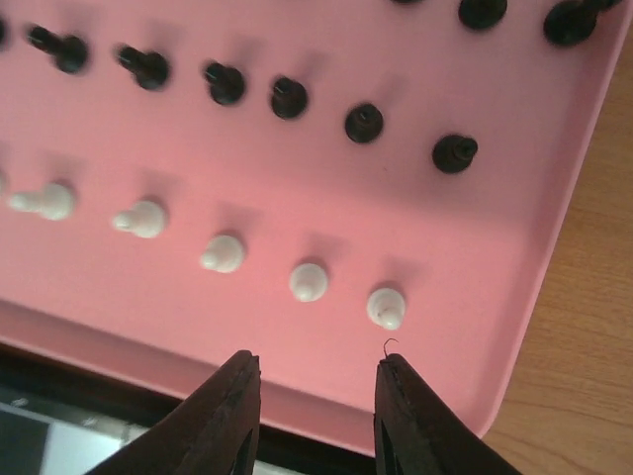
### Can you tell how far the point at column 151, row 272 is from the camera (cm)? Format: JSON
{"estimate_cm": 17.0}

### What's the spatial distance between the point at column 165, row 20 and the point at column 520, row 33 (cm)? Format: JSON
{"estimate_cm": 14.5}

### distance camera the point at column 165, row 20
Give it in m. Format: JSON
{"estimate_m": 0.161}

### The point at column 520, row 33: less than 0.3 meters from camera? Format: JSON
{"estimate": true}

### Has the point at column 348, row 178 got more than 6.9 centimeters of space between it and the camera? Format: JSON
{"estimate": true}

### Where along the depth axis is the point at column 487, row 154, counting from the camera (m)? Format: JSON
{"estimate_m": 0.157}

